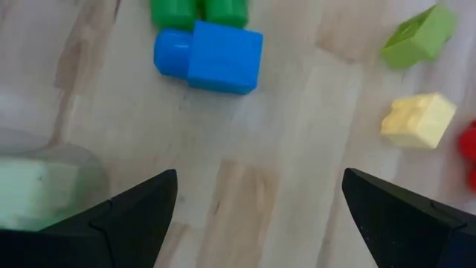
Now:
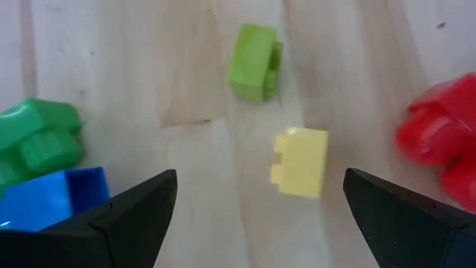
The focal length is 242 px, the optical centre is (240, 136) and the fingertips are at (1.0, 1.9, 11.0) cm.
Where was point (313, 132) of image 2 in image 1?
[449, 103]
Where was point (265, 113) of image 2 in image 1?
[392, 79]
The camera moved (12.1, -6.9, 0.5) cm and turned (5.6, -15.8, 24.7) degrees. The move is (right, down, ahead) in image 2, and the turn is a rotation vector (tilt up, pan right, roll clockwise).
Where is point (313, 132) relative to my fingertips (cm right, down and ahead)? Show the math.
Match in image 1: (449, 103)
Lens distortion: small
Without the rotation = (449, 103) rotated by (-5.6, 15.8, -24.7) degrees = (549, -7)
Disparity in x = 549 − 313 = 236 px
Pixels from centre = 549 − 240 = 309 px
Depth = (focal length × move right − pixels from centre × move ahead) / disparity = (242 × 12.1 − 309 × 0.5) / 236 = (2928.2 − 154.5) / 236 = 2773.7 / 236 = 11.8 cm
Right of the camera = (x − centre x) × depth / focal length = (313 − 240) × 11.8 / 242 = 3.6 cm
Down from the camera = (y − centre y) × depth / focal length = (132 − 136) × 11.8 / 242 = -0.2 cm
Offset = (right, down, depth) − fingertips = (3.6, -0.2, 11.8) − (1.0, 1.9, 11.0) = (2.6, -2.1, 0.8) cm
Between the fingers? no
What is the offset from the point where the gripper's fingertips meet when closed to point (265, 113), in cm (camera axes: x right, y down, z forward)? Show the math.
Match in image 1: (392, 79)
Lens distortion: small
Without the rotation = (392, 79) rotated by (-5.6, 15.8, -24.7) degrees = (452, 8)
Disparity in x = 452 − 265 = 187 px
Pixels from centre = 452 − 240 = 212 px
Depth = (focal length × move right − pixels from centre × move ahead) / disparity = (242 × 12.1 − 212 × 0.5) / 187 = (2928.2 − 106) / 187 = 2822.2 / 187 = 15.1 cm
Right of the camera = (x − centre x) × depth / focal length = (265 − 240) × 15.1 / 242 = 1.6 cm
Down from the camera = (y − centre y) × depth / focal length = (113 − 136) × 15.1 / 242 = -1.4 cm
Offset = (right, down, depth) − fingertips = (1.6, -1.4, 15.1) − (1.0, 1.9, 11.0) = (0.6, -3.3, 4.1) cm
Between the fingers? no
